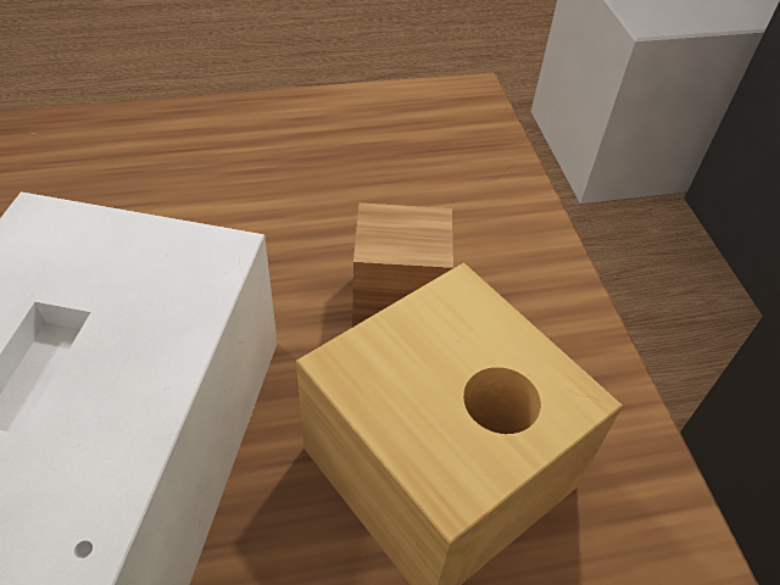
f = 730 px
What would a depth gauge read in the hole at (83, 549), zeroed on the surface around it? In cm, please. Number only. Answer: 0.3
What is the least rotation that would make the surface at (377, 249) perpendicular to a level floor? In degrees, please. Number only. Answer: 90
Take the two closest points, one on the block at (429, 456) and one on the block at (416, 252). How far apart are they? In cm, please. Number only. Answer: 0.9
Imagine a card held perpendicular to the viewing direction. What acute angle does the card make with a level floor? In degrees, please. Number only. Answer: 40
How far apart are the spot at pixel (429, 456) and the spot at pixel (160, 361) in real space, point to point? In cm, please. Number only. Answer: 8.4
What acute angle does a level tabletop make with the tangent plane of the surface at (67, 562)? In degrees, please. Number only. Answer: 0
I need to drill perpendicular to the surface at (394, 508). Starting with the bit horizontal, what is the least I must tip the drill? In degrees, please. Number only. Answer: 0
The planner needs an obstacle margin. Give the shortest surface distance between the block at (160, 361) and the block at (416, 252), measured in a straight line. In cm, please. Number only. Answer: 3.1
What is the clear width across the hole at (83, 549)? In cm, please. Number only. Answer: 0.4
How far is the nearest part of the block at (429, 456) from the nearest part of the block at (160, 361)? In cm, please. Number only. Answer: 2.3
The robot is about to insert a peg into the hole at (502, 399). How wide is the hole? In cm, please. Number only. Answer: 2.4
